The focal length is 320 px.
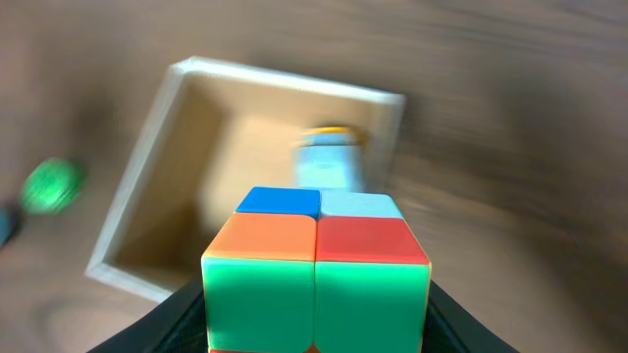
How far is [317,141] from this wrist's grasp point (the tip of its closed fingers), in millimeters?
183

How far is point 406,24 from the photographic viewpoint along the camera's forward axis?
36.1 centimetres

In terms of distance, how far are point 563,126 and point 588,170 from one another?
46 millimetres

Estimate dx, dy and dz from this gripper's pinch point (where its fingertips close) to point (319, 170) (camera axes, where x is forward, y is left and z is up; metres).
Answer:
(0.157, -0.007, 0.039)

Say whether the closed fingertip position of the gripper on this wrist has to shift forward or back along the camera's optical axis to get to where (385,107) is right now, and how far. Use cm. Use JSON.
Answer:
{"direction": "forward", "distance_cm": 14.1}

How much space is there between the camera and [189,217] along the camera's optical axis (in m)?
0.340

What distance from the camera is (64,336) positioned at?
0.333 m

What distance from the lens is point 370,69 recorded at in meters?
0.355

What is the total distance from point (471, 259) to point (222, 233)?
10.86 inches

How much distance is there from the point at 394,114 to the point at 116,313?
36.0 cm

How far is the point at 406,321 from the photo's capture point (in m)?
0.069

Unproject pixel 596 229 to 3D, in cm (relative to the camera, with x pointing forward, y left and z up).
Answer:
(27.7, -25.0, -4.8)

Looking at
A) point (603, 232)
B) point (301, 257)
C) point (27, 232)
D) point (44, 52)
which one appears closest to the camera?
point (301, 257)

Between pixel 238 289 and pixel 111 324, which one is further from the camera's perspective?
pixel 111 324

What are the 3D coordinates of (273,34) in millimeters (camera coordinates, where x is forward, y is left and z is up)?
(388, 46, 172)

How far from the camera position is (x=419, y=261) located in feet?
0.221

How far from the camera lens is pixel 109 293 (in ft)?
1.106

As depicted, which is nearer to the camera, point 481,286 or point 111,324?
point 481,286

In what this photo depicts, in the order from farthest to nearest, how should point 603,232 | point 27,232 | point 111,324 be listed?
point 27,232
point 111,324
point 603,232

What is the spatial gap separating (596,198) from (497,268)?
0.357 ft

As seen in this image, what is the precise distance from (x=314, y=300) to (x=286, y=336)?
0.011 metres

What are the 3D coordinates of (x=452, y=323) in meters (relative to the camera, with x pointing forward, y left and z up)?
(0.062, -0.028, -0.029)

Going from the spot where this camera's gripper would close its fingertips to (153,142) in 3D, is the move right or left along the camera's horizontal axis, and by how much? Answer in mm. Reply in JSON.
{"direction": "left", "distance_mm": 130}

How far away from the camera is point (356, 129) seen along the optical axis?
290mm

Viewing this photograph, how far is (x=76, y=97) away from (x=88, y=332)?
0.292 m

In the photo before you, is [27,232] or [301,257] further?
[27,232]

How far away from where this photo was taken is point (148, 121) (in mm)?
386
